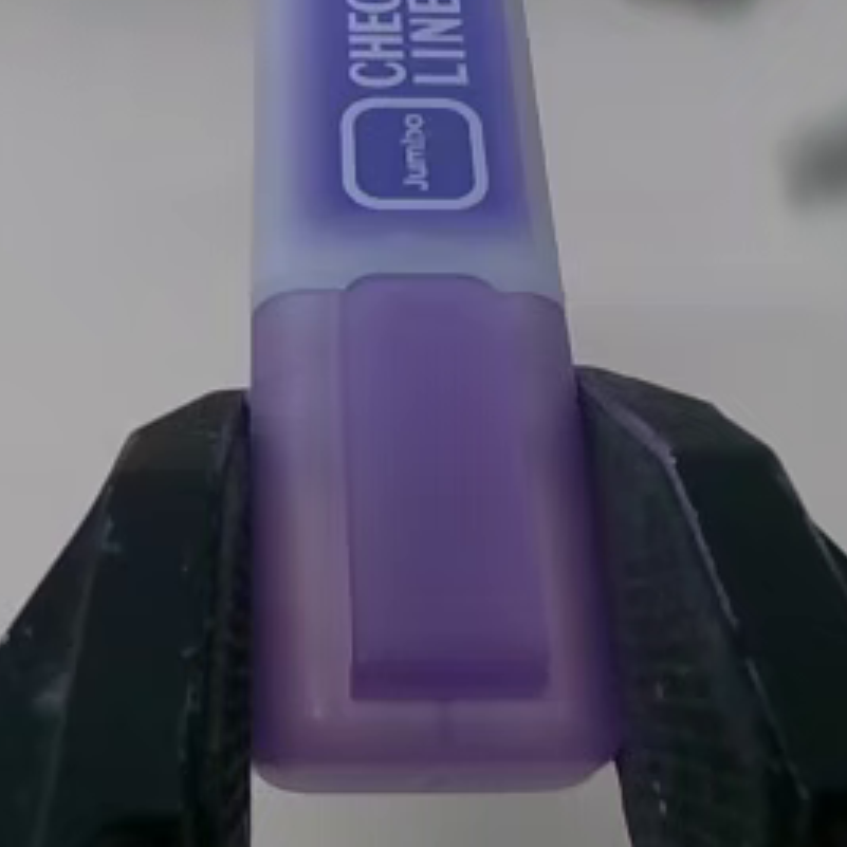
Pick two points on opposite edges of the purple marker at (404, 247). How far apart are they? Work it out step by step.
Actual span: about 2.4 cm
Edges: (258, 249), (553, 245)
Span in the image = sqrt((553 - 258)^2 + (249 - 245)^2) = 295 px
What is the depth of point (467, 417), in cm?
9.0
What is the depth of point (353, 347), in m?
0.093
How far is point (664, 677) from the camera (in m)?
0.074
